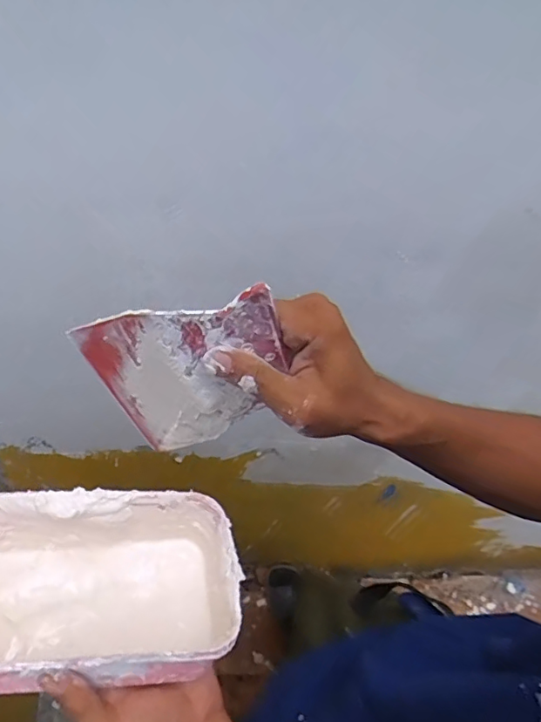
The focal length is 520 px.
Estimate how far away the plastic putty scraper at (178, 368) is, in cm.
30.6
